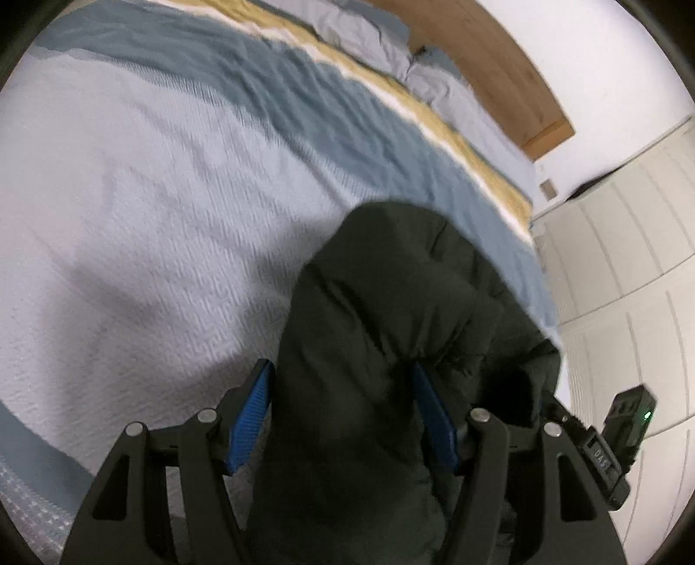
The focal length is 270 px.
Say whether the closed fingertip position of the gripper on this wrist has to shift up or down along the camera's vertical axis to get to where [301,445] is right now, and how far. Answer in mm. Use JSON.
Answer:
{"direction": "down", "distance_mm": 33}

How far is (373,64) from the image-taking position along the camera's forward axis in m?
0.528

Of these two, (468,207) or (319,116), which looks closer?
(319,116)

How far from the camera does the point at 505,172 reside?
2.472ft

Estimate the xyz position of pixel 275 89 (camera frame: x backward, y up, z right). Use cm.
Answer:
(-25.6, 25.4, -8.6)

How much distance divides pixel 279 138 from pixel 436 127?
1.784 ft

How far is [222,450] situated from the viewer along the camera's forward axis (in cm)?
6.0

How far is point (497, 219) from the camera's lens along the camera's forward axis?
56.8 cm

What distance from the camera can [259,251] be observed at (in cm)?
17.1

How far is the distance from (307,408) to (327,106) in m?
0.360

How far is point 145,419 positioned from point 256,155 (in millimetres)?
210

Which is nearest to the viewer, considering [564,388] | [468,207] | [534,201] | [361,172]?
[361,172]

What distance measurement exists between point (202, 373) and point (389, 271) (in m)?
0.110

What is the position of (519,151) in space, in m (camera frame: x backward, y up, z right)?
(-0.791, 0.565, 0.704)

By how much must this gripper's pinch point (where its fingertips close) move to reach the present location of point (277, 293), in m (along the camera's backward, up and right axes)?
(-0.037, 0.034, -0.042)

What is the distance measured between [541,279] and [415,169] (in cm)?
62.0

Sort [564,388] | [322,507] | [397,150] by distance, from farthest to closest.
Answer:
[564,388]
[397,150]
[322,507]

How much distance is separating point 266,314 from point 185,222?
80mm

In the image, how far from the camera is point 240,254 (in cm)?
16.2

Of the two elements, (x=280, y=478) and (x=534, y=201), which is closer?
(x=280, y=478)

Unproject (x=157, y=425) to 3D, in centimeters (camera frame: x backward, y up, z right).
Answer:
(-9.8, -6.7, -9.4)

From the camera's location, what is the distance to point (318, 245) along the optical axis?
20.1 cm

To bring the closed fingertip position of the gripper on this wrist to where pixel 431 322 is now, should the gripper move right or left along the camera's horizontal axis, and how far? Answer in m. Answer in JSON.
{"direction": "right", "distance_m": 0.041}

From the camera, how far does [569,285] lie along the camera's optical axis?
1105 millimetres

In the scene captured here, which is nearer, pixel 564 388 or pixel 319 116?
pixel 319 116

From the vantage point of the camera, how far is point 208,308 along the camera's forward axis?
13.8 centimetres

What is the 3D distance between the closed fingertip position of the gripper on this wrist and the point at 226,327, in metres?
0.068
